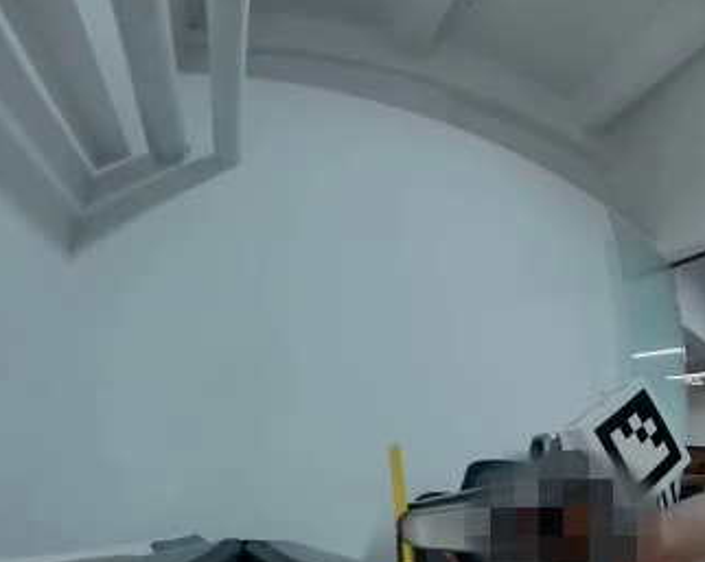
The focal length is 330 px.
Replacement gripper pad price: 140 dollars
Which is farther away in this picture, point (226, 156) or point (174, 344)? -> Point (226, 156).
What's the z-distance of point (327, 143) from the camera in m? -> Around 1.35 m.
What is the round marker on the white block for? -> The marker is square, not round.
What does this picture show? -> A tilted wide-angle view of a pale wall and ceiling with pipes or beams, with a yellow strip, a black-and-white marker and a pixelated area near the lower right.
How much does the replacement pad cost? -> The replacement gripper pad costs 140 dollars.
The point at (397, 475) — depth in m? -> Around 0.21 m.
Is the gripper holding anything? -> It isn't clear that the gripper is holding or touching anything.
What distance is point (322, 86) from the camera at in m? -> Around 1.49 m.
